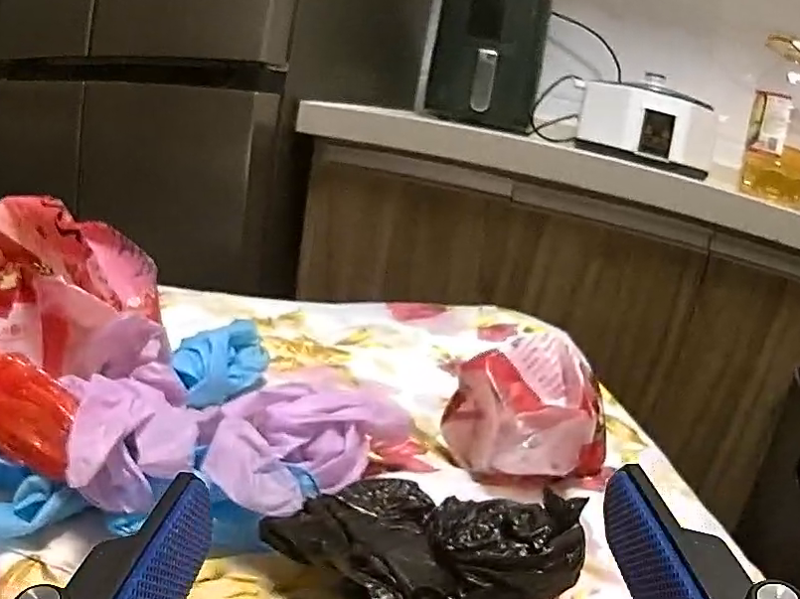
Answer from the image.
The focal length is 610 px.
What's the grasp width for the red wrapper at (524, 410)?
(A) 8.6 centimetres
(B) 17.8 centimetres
A
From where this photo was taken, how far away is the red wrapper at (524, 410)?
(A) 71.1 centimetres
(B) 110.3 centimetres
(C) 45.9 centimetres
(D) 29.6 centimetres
D
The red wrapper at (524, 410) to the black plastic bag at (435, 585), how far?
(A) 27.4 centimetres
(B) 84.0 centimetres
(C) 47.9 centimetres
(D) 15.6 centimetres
D
